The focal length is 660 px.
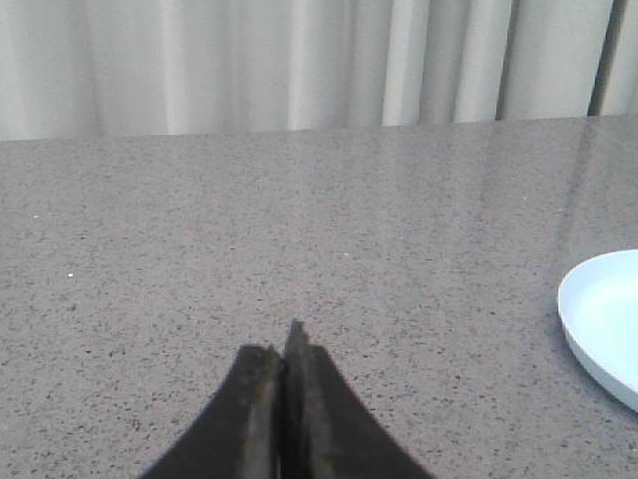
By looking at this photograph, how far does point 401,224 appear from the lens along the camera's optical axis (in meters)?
0.540

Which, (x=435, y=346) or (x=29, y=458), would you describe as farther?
(x=435, y=346)

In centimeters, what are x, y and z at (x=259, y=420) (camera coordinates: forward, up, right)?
(9.1, -2.5, -0.8)

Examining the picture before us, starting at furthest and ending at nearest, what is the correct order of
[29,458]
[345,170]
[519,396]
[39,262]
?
[345,170] > [39,262] > [519,396] > [29,458]

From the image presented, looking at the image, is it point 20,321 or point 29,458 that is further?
point 20,321

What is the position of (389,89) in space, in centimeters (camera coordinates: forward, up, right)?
(74.5, 16.7, 7.8)

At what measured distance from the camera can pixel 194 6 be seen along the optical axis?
664mm

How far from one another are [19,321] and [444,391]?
0.262 m

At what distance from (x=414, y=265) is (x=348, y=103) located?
32.6 cm

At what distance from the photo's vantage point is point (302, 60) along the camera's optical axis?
2.319ft

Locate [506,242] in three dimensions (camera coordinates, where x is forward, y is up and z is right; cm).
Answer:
(51.9, -0.2, 14.4)

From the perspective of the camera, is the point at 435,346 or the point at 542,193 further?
the point at 542,193

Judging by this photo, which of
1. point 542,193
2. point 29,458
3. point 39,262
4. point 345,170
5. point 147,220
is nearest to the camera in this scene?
point 29,458

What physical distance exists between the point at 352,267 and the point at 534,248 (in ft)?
0.468

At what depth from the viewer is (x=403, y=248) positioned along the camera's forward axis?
1.652 feet

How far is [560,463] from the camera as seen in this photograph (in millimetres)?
325

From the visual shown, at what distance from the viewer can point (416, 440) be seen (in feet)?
1.094

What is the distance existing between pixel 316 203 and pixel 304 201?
0.036ft

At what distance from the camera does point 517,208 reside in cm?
57.4

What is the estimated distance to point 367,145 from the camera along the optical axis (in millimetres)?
700

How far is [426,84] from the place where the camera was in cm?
75.6

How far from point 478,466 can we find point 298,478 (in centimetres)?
25.2

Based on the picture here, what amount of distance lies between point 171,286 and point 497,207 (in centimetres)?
28.9
